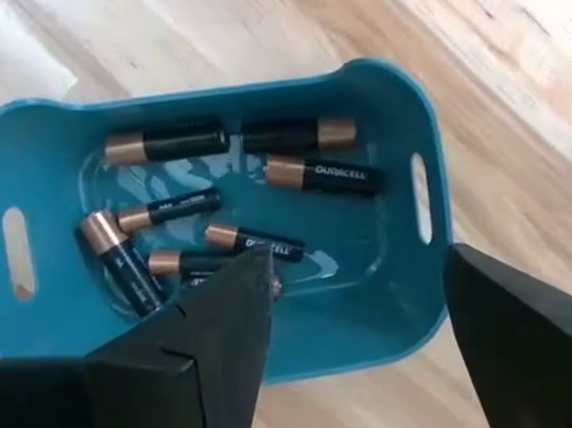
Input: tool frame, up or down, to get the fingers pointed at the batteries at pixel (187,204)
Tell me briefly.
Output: Go down.
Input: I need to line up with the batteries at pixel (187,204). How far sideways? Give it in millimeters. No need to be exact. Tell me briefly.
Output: From here, 70 mm left.
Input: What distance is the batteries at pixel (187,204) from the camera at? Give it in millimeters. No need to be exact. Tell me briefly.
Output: Roughly 206 mm.
